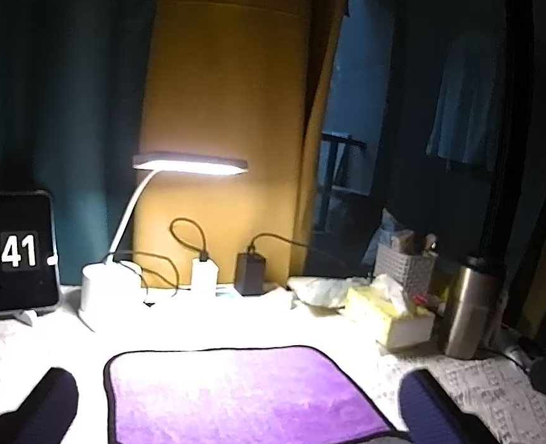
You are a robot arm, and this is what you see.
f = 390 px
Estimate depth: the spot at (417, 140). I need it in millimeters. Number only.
2173
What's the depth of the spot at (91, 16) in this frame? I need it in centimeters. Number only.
48.9
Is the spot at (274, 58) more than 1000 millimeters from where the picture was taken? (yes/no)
no
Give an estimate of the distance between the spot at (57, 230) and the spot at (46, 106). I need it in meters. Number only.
0.202
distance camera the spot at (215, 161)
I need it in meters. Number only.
0.453
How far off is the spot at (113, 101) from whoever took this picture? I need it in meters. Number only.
0.552
